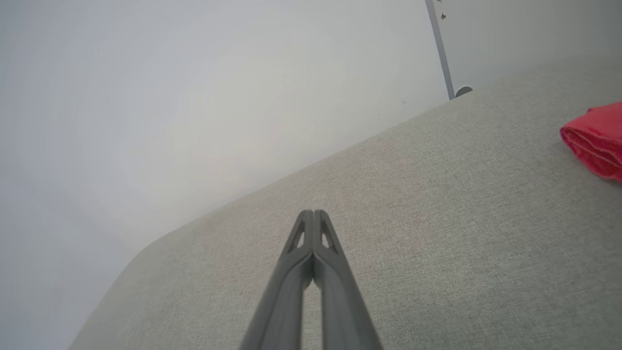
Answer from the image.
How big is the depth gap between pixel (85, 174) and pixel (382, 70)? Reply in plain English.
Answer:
Along the optical axis, pixel (85, 174) is offset behind pixel (382, 70) by 0.149m.
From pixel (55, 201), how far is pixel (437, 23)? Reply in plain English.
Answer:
The straight-line distance between pixel (55, 201) and pixel (437, 23) is 1.228m.
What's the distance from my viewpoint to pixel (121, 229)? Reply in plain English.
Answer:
The estimated depth of pixel (121, 229) from the camera is 0.769m.
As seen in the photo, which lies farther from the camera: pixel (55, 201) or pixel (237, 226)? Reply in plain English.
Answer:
Seen from the camera, of pixel (55, 201) and pixel (237, 226) the further one is pixel (55, 201).
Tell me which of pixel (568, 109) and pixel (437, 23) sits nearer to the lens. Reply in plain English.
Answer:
Comparing how far pixel (568, 109) and pixel (437, 23) are from the camera, the nearer is pixel (568, 109).
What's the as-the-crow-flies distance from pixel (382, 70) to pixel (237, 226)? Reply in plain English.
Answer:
Pixel (237, 226) lies at a distance from pixel (382, 70) of about 0.473m.
